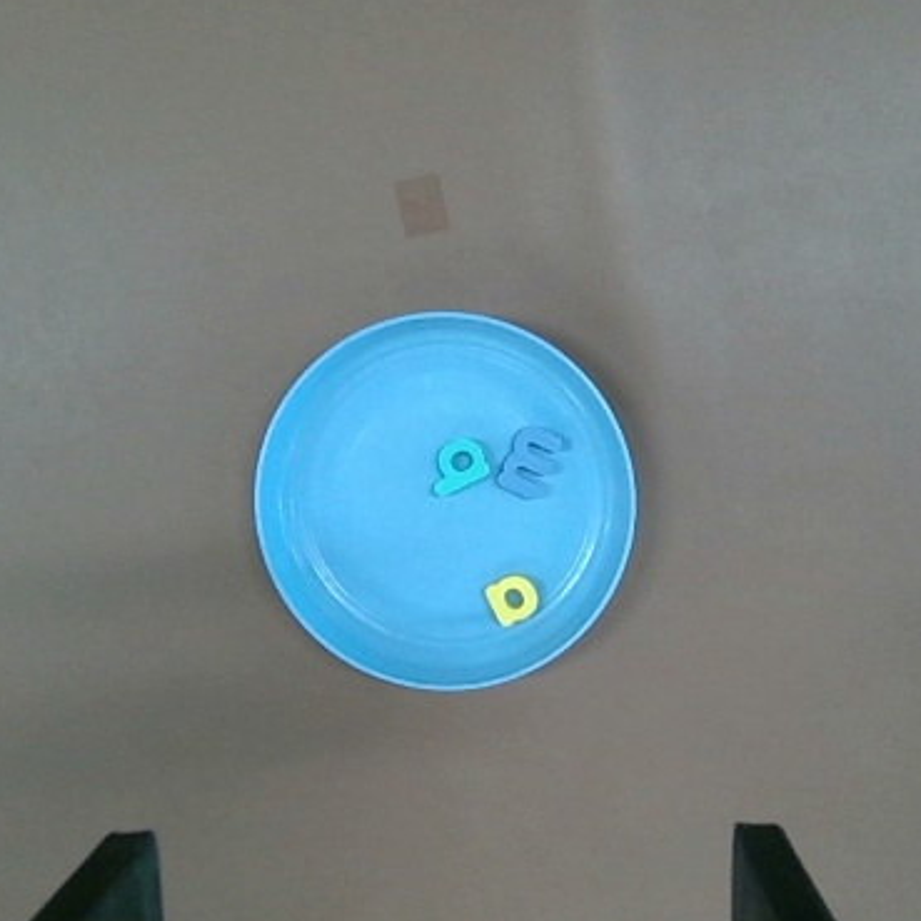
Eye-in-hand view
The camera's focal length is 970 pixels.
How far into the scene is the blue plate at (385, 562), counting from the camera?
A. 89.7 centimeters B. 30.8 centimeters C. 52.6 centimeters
C
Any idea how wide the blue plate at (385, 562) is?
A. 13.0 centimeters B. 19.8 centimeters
B
